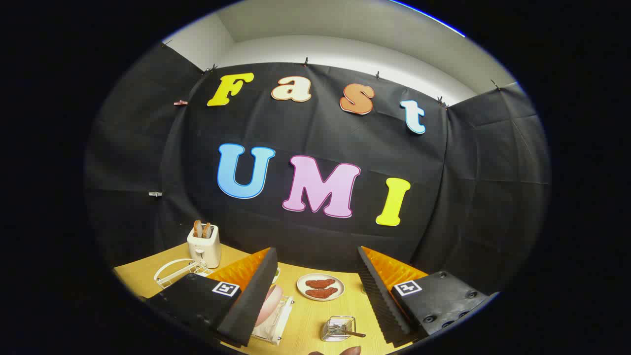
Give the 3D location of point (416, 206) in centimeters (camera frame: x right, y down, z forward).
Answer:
(58.1, 15.4, 84.0)

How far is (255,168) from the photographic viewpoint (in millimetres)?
761

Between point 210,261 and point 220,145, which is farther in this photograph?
point 220,145

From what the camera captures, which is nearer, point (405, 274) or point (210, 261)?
point (405, 274)

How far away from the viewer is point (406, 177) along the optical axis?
2.714ft

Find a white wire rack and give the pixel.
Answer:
(172, 272)

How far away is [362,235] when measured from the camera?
81.0 centimetres

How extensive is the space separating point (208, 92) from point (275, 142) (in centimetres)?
70.5

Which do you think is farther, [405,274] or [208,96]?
[208,96]

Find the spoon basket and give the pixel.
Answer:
(336, 328)

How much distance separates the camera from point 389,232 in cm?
82.8

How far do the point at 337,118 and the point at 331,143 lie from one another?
0.163 m

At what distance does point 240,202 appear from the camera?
766 mm

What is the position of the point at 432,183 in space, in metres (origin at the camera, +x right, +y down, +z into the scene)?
(0.715, -0.003, 0.843)

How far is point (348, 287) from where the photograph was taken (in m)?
0.551

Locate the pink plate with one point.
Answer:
(270,303)

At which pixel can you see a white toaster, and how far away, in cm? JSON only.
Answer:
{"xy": [204, 247], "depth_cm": 45.1}

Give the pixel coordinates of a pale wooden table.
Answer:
(315, 320)

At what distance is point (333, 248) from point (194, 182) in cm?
90.5

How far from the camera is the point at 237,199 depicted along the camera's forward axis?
0.765m

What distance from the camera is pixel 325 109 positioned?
774 millimetres

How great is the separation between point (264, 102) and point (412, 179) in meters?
0.976
